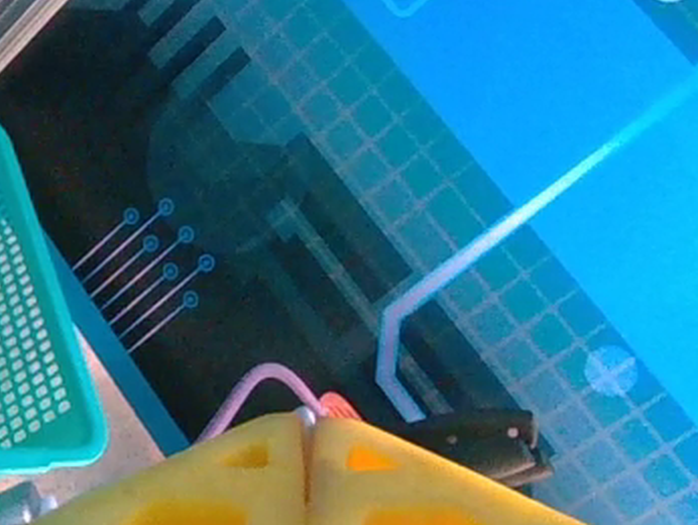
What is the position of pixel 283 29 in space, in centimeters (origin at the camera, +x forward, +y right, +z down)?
(75.3, -6.4, -22.9)

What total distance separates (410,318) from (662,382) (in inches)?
8.75

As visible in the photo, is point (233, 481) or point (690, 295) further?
point (690, 295)

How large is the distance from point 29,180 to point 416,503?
2.864 ft

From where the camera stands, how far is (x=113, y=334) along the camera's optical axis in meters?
0.850

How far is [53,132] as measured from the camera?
84.4 centimetres

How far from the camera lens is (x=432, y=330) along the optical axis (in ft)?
2.466

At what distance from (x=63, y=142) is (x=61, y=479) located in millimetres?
373

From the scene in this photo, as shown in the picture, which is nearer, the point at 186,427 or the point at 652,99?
the point at 652,99

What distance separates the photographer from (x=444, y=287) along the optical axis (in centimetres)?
74.3

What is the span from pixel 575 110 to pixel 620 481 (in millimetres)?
326

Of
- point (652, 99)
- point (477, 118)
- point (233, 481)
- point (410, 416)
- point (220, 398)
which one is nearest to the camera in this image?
point (233, 481)

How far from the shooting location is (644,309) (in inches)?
27.40

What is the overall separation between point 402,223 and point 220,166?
195 millimetres

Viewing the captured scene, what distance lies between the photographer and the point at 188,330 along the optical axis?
822 millimetres

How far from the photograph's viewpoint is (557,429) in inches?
28.83

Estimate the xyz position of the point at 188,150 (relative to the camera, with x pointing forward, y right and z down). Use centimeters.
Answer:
(79.9, -16.6, -11.6)

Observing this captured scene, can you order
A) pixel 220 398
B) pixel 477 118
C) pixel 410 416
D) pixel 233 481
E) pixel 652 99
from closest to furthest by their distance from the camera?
pixel 233 481 < pixel 652 99 < pixel 477 118 < pixel 410 416 < pixel 220 398

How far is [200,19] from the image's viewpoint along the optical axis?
2.547 feet

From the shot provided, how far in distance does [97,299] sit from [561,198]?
493 millimetres

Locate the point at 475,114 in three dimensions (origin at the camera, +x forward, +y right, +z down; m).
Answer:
(0.713, 0.114, -0.135)

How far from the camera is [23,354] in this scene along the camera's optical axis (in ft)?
1.962
